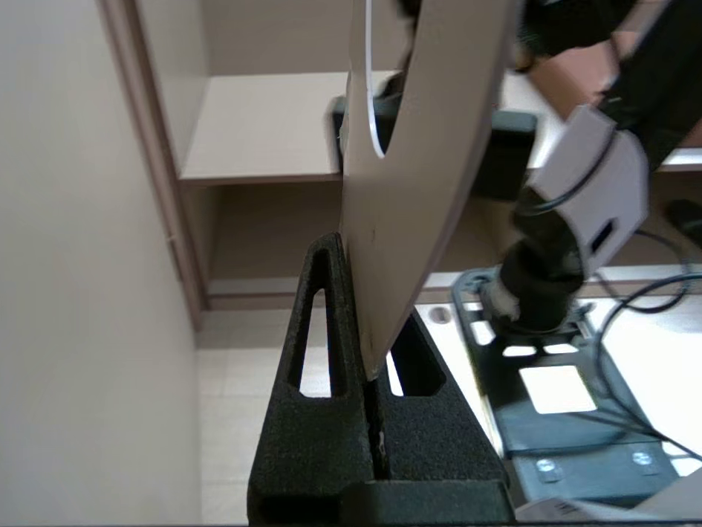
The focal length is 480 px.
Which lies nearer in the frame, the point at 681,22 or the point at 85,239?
the point at 681,22

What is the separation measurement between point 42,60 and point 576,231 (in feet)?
1.827

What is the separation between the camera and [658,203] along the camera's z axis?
4.503ft

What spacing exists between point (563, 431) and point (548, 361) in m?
0.080

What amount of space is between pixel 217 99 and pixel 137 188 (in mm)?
455

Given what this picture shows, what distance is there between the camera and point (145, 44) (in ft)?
2.402

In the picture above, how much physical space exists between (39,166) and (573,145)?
48.8cm

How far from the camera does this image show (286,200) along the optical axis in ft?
4.723

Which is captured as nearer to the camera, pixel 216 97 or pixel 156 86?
pixel 156 86

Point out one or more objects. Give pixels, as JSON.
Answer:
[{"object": "sign", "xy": [413, 183]}]

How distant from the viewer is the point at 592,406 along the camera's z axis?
0.488m

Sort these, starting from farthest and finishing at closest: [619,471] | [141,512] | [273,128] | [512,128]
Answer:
[273,128]
[141,512]
[619,471]
[512,128]

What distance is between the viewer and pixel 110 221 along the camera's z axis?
0.619m

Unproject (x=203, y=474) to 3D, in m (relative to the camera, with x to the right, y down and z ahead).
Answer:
(-0.294, 0.421, 0.927)

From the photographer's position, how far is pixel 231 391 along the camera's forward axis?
3.448ft

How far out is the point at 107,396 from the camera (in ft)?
1.799

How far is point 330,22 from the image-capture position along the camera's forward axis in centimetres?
118.1

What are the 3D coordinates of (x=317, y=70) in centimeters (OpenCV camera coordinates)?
(-9.1, -50.5, 126.1)
